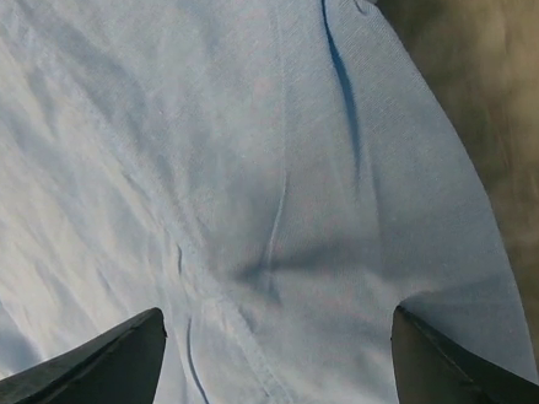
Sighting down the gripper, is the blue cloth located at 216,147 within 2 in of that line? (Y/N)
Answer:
Y
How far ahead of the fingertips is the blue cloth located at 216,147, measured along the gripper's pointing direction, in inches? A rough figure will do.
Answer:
2
